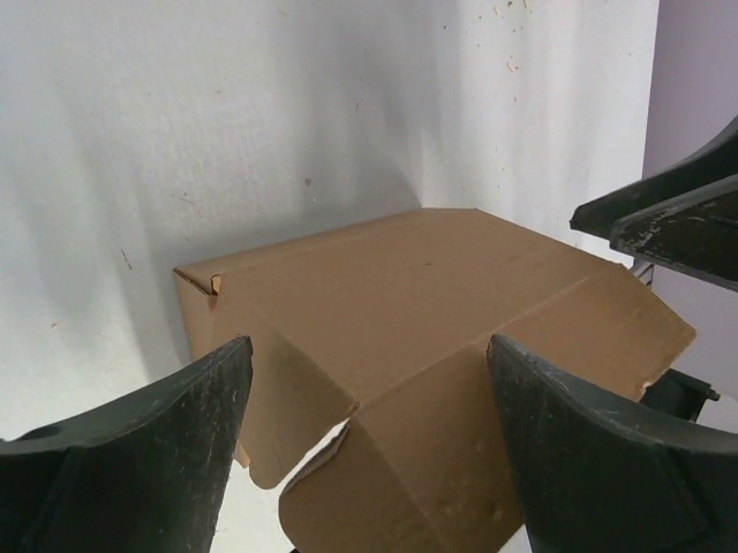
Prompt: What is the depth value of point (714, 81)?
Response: 53.7 cm.

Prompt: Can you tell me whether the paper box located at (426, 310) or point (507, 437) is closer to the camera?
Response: Point (507, 437).

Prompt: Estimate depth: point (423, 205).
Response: 32.1 cm.

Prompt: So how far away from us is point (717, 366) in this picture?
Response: 69.5 cm.

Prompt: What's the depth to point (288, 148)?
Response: 24.1 cm.

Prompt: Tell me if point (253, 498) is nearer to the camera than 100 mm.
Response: Nope.

